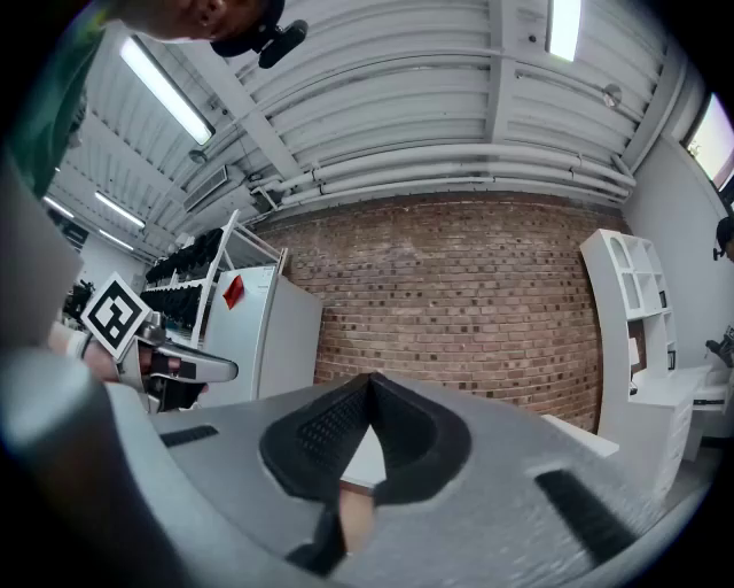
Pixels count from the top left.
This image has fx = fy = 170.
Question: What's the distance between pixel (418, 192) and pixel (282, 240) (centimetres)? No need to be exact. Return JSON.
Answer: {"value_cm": 149}

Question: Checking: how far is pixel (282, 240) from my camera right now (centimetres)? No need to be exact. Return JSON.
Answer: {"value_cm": 176}

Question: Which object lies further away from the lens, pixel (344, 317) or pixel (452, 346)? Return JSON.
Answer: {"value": "pixel (344, 317)"}

